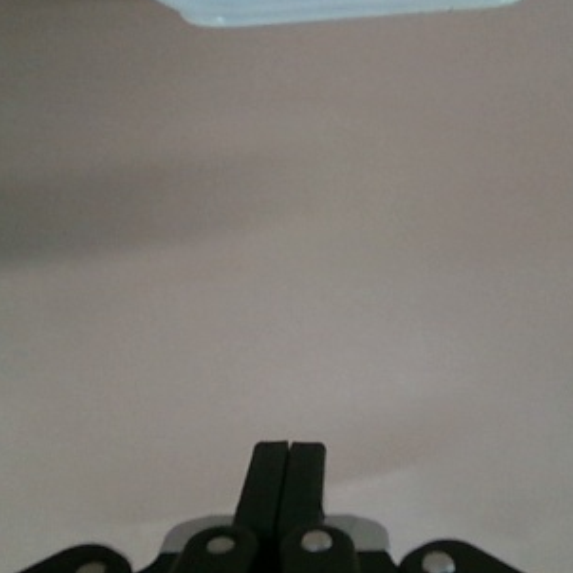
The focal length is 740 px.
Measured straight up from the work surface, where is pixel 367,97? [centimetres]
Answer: 0.0
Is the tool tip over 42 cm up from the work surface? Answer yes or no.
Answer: No
